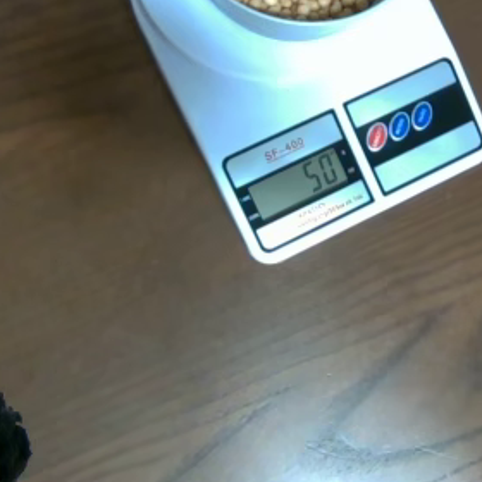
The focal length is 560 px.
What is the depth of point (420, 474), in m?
0.317
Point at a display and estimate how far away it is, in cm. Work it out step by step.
Location: (314, 176)
Opposite edges: (257, 205), (340, 164)
Size in pixels = sqrt((340 - 257)^2 + (205 - 164)^2) = 93 px
Physical size: about 5.1 cm
Depth = focal length * physical size / size in pixels = 560 * 5.1 / 93 = 30.7 cm
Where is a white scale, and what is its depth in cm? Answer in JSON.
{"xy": [336, 119], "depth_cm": 30.3}
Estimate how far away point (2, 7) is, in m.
0.308
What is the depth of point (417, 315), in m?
0.323
